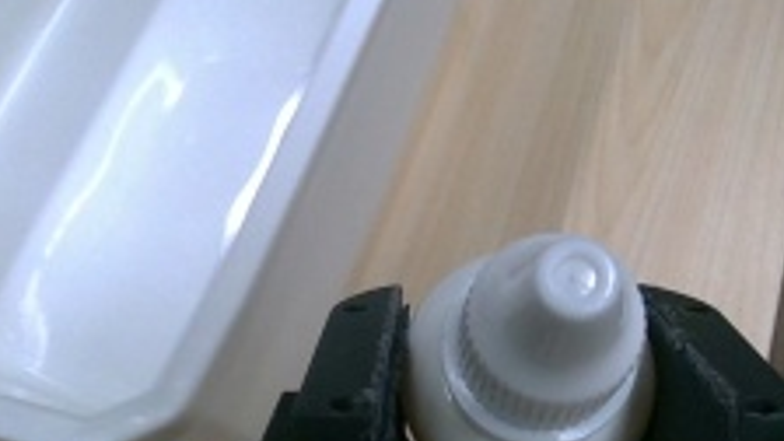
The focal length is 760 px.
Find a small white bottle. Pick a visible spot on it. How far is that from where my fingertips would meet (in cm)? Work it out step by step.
Where the fingertips would meet: pixel (516, 348), depth ~ 11.4 cm
Small white bottle: pixel (530, 365), depth ~ 8.1 cm
Forward = object depth - fingertip depth = 8.1 - 11.4 = -3.3 cm
Right of the fingertips ~ -0.1 cm
Down from the fingertips ~ 0.0 cm
Distance = sqrt(forward**2 + right**2 + down**2) = sqrt((-3.3)**2 + (-0.1)**2 + 0.0**2) = 3.3 cm
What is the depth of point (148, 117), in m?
0.300
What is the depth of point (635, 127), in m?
0.305
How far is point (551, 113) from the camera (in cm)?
30.6
